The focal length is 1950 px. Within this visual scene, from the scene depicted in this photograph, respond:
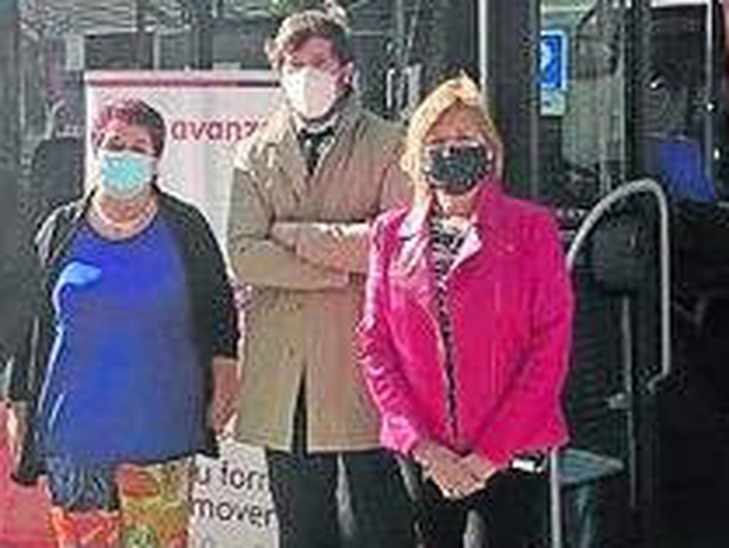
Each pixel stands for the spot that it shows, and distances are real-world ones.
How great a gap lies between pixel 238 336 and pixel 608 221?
1.09 m

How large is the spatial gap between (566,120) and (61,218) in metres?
1.45

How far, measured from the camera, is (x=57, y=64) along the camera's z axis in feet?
21.6

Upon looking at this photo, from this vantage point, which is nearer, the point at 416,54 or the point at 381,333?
the point at 381,333

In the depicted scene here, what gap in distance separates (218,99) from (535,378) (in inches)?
70.9

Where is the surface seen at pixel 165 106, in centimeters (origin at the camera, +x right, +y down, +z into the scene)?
(-60, -51, 595)

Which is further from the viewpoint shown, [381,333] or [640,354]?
[640,354]

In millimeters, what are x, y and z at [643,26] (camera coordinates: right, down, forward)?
(849, -753, 5889)

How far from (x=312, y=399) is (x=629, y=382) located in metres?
1.03

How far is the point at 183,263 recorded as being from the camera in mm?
5178

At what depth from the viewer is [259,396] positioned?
5201 millimetres

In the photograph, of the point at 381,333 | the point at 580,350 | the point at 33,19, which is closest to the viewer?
the point at 381,333

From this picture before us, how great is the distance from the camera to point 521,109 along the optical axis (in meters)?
5.33

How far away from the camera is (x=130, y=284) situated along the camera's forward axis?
511 cm

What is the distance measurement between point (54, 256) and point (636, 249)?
64.2 inches

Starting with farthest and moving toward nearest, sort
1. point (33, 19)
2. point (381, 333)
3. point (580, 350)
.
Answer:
point (33, 19), point (580, 350), point (381, 333)

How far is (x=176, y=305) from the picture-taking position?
5.16m

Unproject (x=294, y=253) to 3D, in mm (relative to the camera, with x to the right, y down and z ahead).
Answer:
(-180, -55, 5087)

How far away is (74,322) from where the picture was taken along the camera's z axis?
16.9 ft

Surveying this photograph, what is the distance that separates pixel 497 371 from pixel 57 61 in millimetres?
2686

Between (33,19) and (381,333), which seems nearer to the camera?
(381,333)

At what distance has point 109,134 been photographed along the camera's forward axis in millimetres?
5174

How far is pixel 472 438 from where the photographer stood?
4.46 metres
